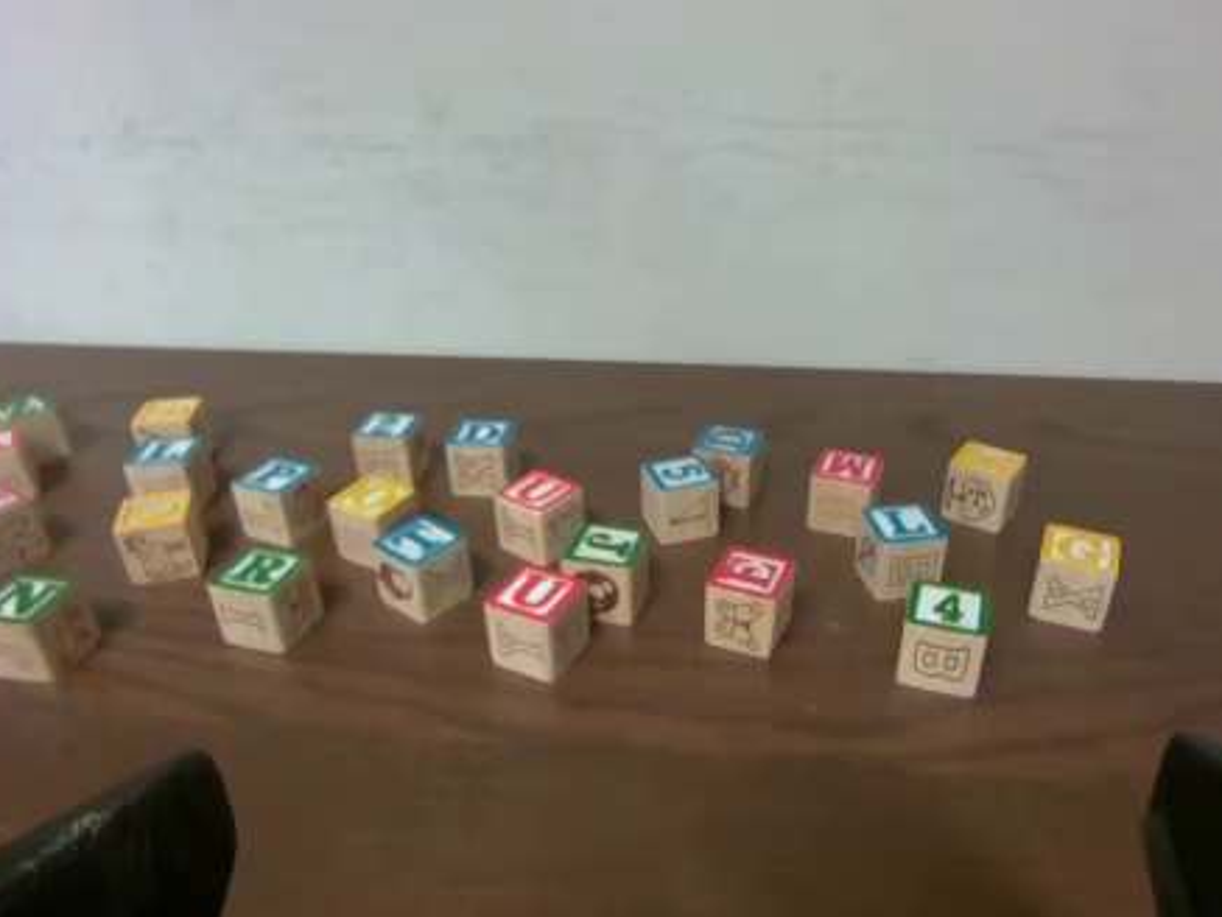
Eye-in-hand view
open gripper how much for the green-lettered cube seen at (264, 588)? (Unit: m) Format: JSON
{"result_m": 0.04}
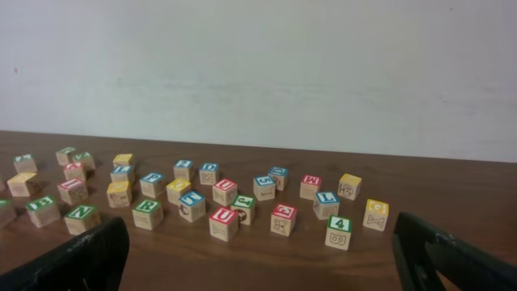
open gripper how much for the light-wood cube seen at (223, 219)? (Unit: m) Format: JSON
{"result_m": 0.05}
